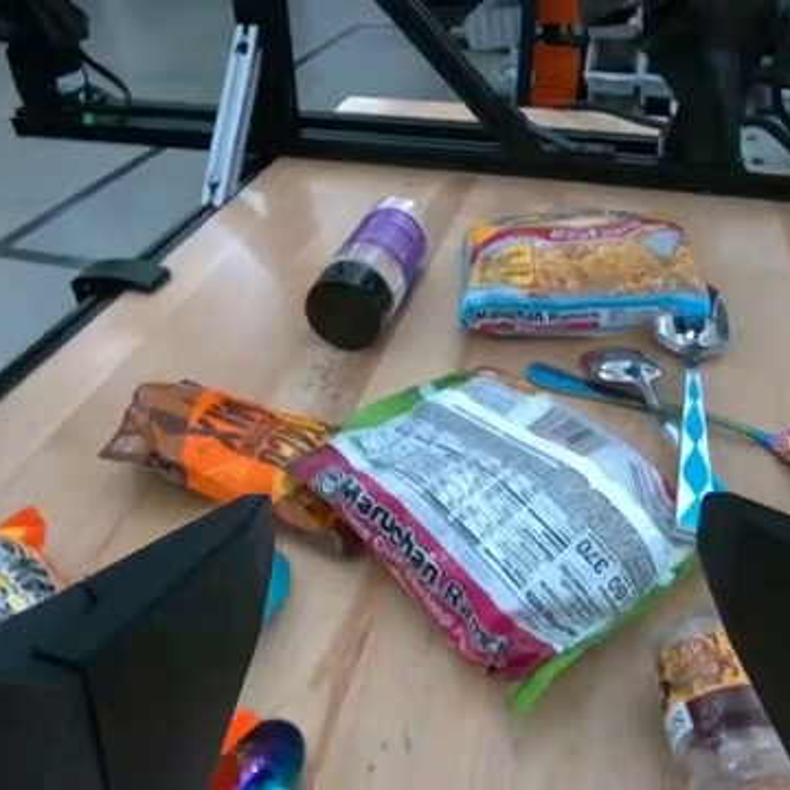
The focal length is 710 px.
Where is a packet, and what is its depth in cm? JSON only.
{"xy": [580, 271], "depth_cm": 38.4}
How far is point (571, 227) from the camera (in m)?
0.41
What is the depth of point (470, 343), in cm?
40.5
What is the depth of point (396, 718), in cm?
23.5
